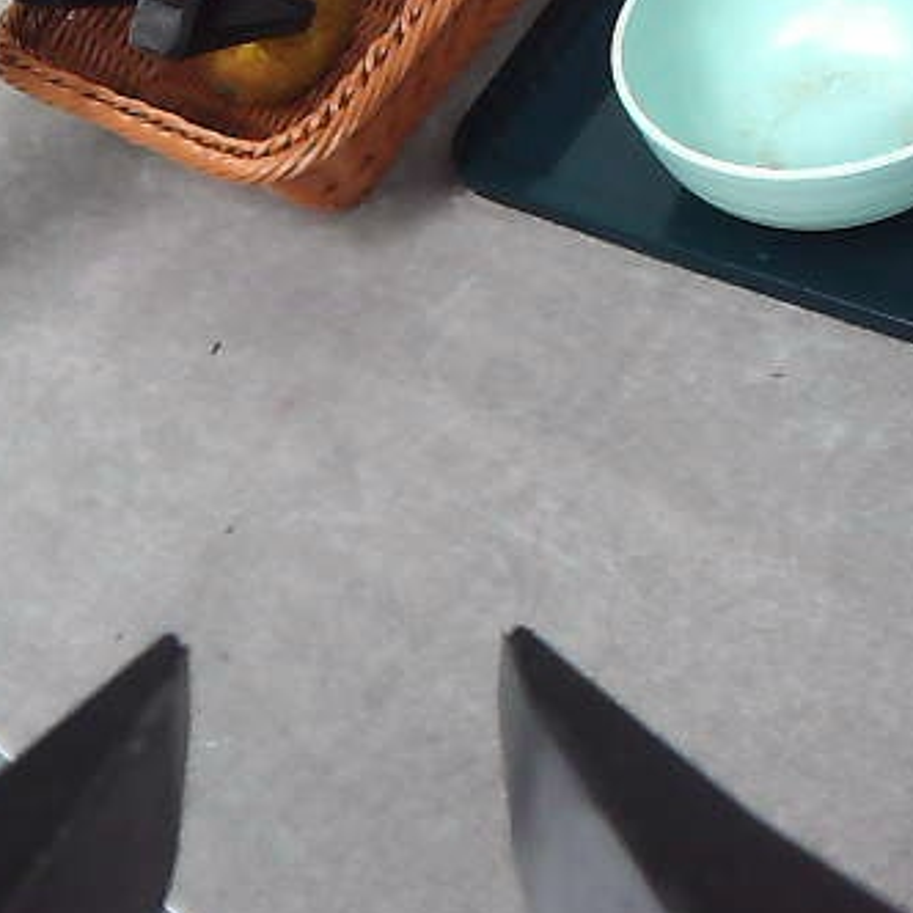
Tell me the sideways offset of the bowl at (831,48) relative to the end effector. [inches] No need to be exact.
It comes to 6 inches to the right.

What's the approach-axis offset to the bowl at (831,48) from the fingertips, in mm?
That'd be 322 millimetres.

